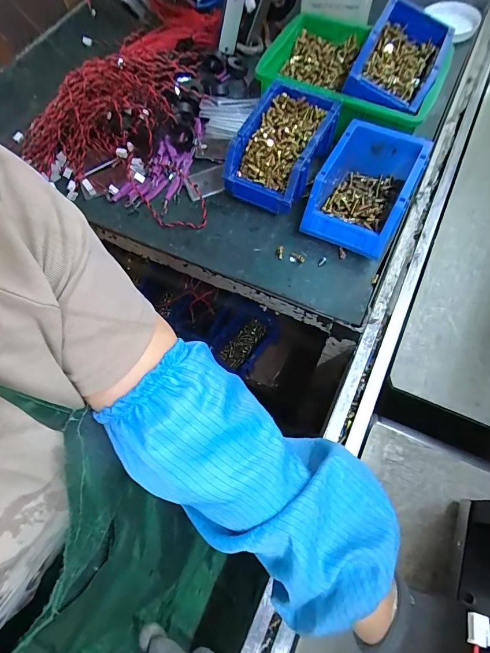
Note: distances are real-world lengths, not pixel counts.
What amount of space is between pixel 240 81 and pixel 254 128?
187 millimetres

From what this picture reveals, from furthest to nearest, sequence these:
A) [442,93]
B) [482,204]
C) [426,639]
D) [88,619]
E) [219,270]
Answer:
[442,93], [482,204], [219,270], [88,619], [426,639]

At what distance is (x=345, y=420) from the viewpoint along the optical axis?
41.4 centimetres

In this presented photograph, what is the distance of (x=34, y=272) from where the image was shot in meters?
0.190

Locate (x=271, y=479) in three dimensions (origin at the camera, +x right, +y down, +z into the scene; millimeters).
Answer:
(19, 110, 256)

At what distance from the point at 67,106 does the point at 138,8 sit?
339 mm

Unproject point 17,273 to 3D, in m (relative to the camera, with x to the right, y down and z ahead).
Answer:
(-0.116, -0.027, 0.186)

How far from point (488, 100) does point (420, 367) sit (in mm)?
594

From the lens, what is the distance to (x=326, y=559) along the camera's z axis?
256mm

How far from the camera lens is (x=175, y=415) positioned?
0.765ft

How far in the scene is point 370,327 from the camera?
1.483 ft

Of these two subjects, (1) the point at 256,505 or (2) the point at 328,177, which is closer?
(1) the point at 256,505

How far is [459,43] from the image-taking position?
0.700m

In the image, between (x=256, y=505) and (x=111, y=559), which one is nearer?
(x=256, y=505)

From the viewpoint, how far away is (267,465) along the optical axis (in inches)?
10.27

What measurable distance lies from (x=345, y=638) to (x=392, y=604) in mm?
95

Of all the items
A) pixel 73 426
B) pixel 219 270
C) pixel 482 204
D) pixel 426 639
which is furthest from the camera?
pixel 482 204

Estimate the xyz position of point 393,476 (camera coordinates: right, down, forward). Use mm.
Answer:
(157, 159, 378)

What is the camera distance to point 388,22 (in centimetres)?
54.1

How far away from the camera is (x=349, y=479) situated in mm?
282

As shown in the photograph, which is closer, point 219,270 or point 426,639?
point 426,639

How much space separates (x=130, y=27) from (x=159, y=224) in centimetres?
44.7

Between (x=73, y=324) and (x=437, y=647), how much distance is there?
12.87 inches
